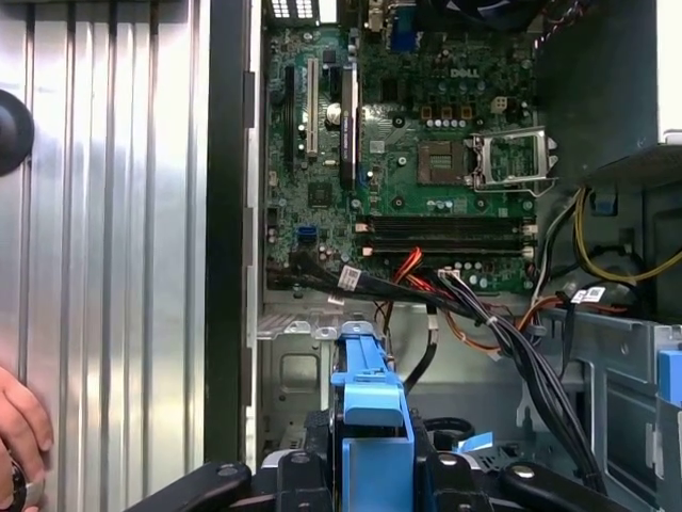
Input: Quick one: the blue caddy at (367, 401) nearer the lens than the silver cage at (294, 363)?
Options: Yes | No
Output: Yes
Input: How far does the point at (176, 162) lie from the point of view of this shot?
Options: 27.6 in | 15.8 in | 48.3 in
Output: 15.8 in
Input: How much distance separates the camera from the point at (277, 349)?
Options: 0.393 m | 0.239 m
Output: 0.393 m
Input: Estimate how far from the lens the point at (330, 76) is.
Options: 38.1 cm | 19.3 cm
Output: 38.1 cm
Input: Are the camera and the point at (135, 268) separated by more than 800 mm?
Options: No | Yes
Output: No
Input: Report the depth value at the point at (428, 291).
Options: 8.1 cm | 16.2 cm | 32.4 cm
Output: 32.4 cm
